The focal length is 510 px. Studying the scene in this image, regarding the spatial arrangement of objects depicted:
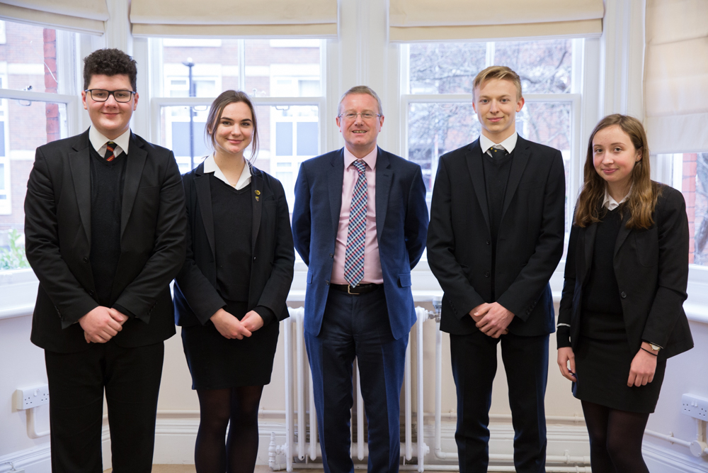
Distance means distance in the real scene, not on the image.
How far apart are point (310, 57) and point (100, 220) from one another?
1668 millimetres

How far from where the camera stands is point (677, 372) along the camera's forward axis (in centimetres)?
250

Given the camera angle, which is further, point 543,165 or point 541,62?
point 541,62

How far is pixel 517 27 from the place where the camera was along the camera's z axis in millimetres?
2695

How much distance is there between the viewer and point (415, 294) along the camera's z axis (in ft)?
9.19

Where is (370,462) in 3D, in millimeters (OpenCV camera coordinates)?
(70, 953, 2174)

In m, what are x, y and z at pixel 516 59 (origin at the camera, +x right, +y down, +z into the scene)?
(0.92, -1.00, 2.92)

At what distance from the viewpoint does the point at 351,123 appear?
2133 millimetres

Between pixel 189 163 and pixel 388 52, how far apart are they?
131cm

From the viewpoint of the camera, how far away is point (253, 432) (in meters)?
2.02

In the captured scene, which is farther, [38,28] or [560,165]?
[38,28]

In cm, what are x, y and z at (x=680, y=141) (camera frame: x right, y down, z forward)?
(160, -47, 252)

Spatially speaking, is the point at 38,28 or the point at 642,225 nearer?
the point at 642,225

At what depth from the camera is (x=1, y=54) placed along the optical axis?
2.65 meters

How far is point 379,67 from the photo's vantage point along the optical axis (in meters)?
2.82

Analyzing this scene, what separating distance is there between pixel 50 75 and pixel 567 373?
2.92m

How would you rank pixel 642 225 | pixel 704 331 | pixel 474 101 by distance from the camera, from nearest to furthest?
1. pixel 642 225
2. pixel 474 101
3. pixel 704 331

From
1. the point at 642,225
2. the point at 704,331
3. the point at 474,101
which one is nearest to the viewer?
the point at 642,225

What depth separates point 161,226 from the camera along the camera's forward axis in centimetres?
181

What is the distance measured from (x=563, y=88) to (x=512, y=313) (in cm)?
166

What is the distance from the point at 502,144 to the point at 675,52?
1.31 metres

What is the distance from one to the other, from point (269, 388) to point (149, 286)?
1334 mm

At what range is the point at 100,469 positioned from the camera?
1838 mm
